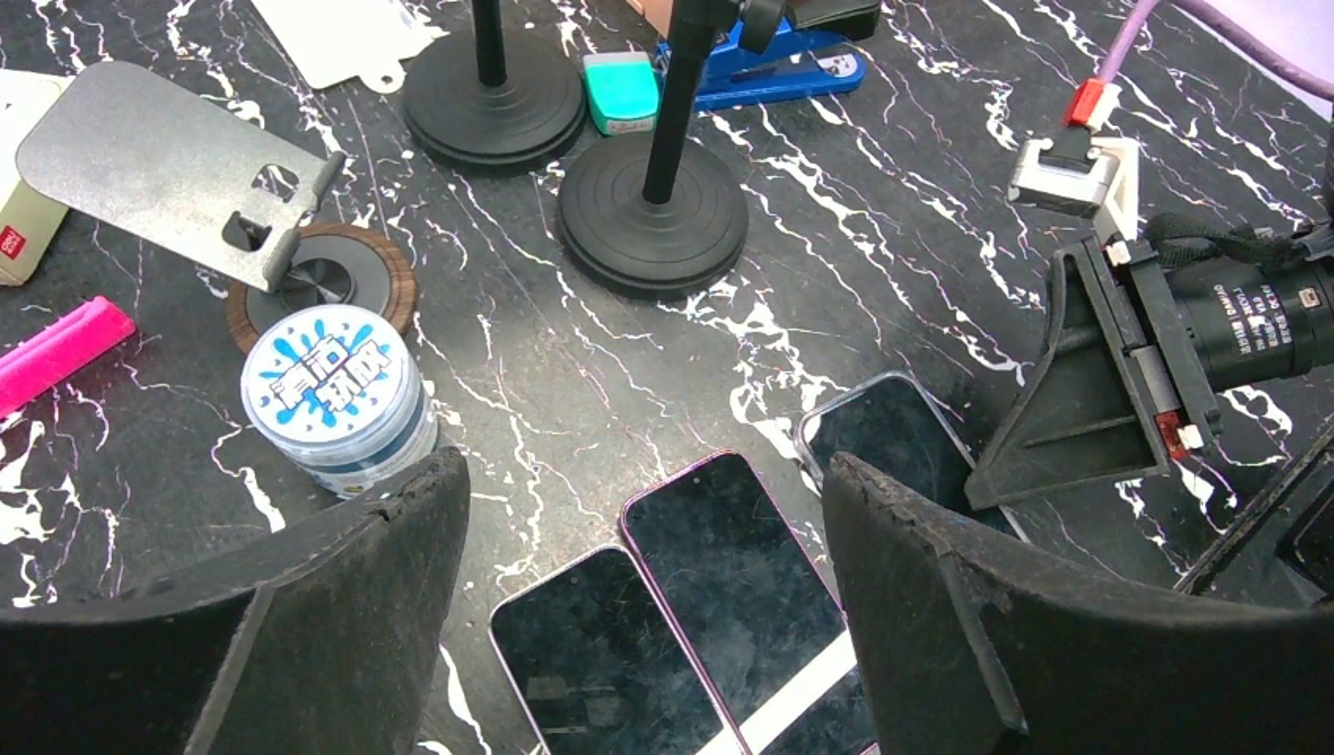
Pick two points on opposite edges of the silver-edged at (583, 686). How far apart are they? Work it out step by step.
Real size ≈ 6.9 cm
Endpoints: (530, 717), (674, 635)
Size in pixels = √((674 - 530)² + (717 - 635)²) = 166 px
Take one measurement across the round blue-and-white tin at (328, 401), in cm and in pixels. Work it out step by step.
Real size ≈ 6.1 cm
Endpoints: (267, 436), (411, 356)
Size in pixels = √((411 - 267)² + (436 - 356)²) = 165 px
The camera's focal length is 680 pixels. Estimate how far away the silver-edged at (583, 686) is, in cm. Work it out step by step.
Depth = focal length × real size / size in pixels = 680 × 6.9 / 166 = 28.3 cm
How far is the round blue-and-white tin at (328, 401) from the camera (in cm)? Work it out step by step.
Depth = focal length × real size / size in pixels = 680 × 6.1 / 165 = 25.1 cm
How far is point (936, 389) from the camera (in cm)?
37.9
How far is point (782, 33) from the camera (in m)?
0.417
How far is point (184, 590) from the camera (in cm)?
7.3
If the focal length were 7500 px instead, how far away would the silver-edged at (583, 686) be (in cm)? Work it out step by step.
Depth = focal length × real size / size in pixels = 7500 × 6.9 / 166 = 311.7 cm
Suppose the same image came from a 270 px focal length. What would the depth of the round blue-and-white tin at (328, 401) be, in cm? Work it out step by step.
Depth = focal length × real size / size in pixels = 270 × 6.1 / 165 = 10.0 cm
